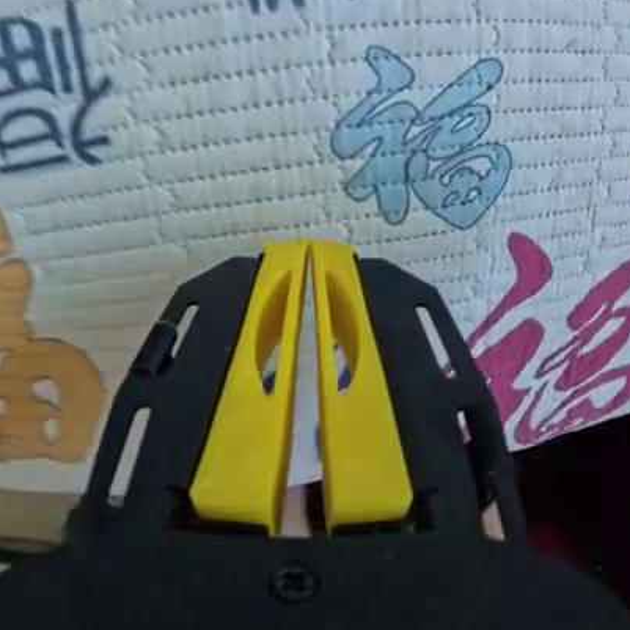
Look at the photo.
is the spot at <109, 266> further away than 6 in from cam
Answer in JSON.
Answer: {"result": true}
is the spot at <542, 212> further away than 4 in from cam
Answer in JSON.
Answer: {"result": true}
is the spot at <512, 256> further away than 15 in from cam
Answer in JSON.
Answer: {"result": false}
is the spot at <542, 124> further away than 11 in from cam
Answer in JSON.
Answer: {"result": false}
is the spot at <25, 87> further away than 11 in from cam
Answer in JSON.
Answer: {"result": false}
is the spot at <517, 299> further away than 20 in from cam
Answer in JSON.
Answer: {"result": false}
